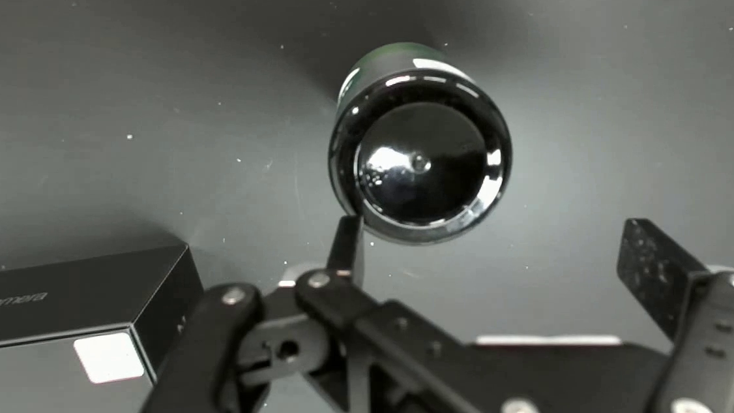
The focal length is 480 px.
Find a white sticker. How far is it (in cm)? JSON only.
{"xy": [105, 351], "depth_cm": 22.9}
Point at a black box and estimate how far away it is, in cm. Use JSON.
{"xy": [85, 316], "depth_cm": 23.5}
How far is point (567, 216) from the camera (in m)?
0.308
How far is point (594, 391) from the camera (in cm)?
8.4
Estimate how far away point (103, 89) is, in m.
0.257
